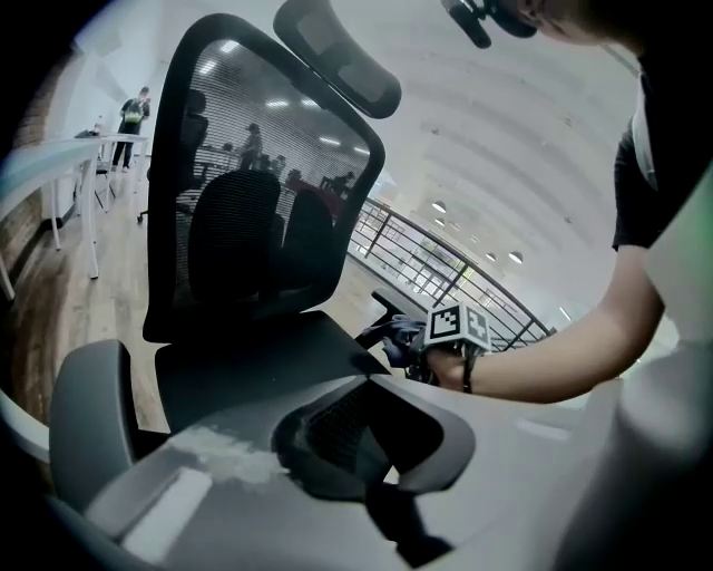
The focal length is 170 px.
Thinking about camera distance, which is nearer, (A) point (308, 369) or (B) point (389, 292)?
(A) point (308, 369)

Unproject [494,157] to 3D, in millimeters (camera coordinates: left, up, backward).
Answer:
(-2799, 2888, -2481)

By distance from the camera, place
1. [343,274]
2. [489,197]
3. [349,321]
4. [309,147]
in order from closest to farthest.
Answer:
[309,147]
[349,321]
[343,274]
[489,197]

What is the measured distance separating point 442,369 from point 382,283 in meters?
2.34

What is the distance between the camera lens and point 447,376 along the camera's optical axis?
22.0 centimetres

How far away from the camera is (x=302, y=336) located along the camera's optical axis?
0.44 m

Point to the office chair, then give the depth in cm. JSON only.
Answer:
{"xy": [257, 191], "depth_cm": 22.5}

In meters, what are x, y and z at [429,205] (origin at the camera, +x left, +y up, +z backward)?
(-1.961, 2.574, -4.502)

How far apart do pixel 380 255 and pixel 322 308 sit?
1958 mm

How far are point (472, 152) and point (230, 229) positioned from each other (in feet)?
15.76

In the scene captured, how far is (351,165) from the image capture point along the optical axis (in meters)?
0.36

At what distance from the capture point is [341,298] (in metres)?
1.64

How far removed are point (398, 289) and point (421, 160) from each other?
4207mm

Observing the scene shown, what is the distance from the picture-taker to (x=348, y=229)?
45.3cm

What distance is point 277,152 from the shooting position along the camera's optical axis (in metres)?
0.22

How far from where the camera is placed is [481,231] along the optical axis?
13.199 feet

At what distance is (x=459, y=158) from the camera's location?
3.19 meters

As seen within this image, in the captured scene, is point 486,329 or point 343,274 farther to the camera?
point 343,274
